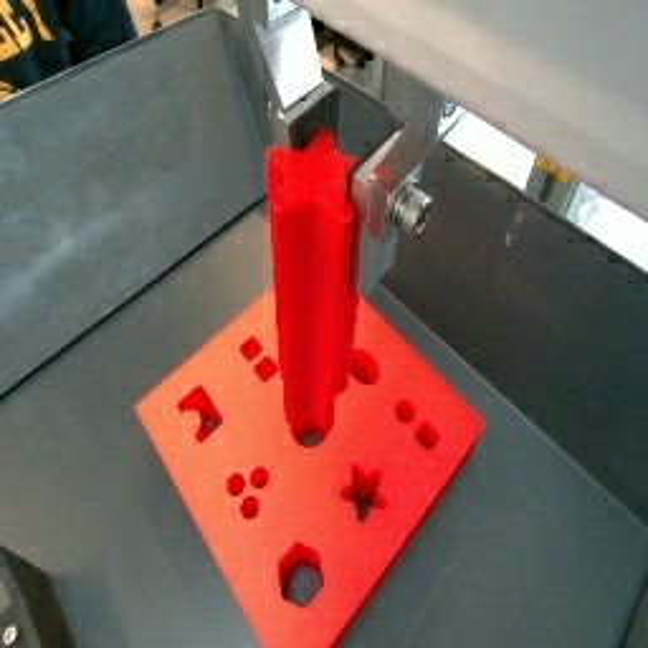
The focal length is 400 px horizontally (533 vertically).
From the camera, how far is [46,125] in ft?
1.402

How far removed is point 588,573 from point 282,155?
384mm

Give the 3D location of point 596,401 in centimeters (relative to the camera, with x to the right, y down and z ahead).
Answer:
(25.0, 5.2, 35.1)

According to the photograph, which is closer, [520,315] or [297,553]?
[297,553]

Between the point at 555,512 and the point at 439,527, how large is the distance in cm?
11.1

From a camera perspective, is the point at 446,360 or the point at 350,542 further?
the point at 446,360

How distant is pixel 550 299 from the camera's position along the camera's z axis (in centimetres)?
35.0

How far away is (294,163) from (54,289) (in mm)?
433

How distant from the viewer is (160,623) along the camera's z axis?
32.3 cm

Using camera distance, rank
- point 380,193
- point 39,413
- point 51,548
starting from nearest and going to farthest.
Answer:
point 380,193, point 51,548, point 39,413

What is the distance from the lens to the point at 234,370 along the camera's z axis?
38.3 cm

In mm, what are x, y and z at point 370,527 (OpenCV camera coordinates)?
(43, 121, 312)

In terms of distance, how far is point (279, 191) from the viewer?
119mm

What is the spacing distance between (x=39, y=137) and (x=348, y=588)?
0.461 metres

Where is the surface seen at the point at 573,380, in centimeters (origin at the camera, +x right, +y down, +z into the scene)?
(23.6, 4.0, 36.0)

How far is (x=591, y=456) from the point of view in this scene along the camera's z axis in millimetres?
373

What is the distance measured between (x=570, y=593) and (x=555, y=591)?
0.041 feet

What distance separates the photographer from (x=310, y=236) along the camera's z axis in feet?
0.404

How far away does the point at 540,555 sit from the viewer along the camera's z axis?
347 mm

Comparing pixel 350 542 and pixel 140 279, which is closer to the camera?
pixel 350 542

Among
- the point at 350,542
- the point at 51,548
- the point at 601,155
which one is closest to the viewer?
the point at 601,155

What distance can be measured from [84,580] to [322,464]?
0.220 meters

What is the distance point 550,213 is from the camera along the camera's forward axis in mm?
326
